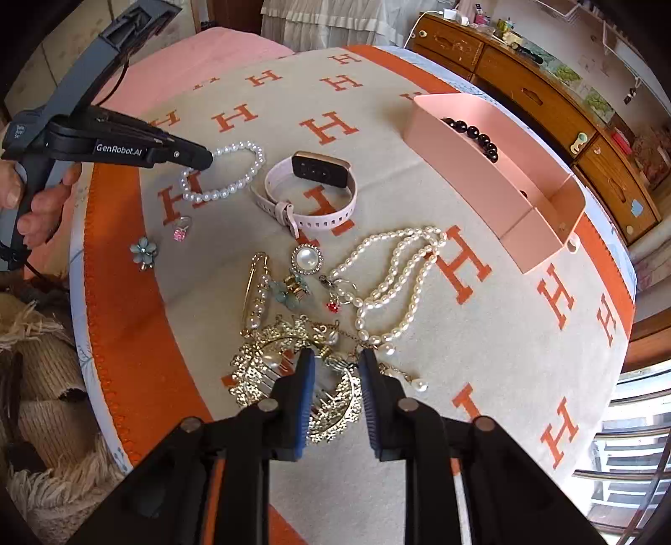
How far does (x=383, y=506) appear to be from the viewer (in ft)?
0.36

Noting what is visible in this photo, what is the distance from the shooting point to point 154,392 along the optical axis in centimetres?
12.4

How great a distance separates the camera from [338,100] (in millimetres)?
235

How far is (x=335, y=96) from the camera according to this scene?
9.41 inches

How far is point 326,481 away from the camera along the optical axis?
11.5 centimetres

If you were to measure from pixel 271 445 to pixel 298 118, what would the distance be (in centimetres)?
26.7

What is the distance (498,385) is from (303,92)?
35.0cm

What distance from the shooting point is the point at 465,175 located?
175 millimetres

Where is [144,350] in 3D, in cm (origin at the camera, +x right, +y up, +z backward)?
(-12.8, -4.1, -13.2)

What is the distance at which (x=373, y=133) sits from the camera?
0.700 feet

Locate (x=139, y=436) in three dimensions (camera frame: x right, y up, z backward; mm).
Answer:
(-132, -98, -111)

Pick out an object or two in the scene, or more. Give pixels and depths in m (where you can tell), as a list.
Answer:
- blue flower (144, 249): 0.145 m
- dark bead bracelet (474, 134)
- pink watch (318, 167): 0.169 m
- pink-stone ring (180, 233)
- pink tray (482, 176): 0.161 m
- pearl necklace (396, 287)

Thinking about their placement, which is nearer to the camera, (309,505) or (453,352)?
(309,505)

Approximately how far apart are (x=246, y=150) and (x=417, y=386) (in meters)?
0.23

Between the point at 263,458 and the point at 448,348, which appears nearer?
the point at 263,458

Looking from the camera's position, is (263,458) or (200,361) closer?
(263,458)

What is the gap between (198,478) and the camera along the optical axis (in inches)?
1.89

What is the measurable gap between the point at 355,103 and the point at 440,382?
28.5cm
